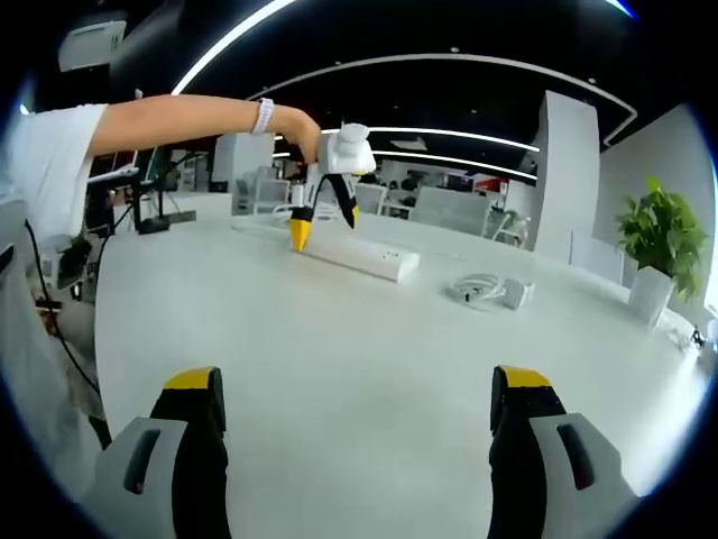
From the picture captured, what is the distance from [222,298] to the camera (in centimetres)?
20.7

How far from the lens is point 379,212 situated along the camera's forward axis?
2.050 m

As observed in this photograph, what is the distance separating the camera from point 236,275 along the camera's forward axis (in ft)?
0.867

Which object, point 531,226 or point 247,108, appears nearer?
point 247,108

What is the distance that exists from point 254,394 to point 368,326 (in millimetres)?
116

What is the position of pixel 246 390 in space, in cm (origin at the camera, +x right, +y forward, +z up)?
(-6.5, 11.3, -7.1)

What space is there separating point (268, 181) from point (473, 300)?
306.1cm

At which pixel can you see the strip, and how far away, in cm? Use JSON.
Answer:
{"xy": [357, 256], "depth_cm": 33.5}

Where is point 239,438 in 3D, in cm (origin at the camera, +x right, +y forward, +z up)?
(-5.7, 8.1, -8.3)

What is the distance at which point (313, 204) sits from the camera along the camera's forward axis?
1.138 feet

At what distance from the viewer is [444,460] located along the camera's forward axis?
0.082 metres

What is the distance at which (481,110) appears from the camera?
2.551 metres

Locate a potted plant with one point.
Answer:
[651, 241]

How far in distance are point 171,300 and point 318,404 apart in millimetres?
183

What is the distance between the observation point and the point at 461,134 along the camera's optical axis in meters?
3.342

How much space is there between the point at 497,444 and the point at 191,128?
15.63 inches

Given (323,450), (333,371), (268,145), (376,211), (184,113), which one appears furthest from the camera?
(268,145)

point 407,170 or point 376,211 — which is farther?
point 407,170

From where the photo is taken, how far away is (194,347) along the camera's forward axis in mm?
133

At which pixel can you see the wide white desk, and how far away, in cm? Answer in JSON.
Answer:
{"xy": [337, 348], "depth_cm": 16.6}
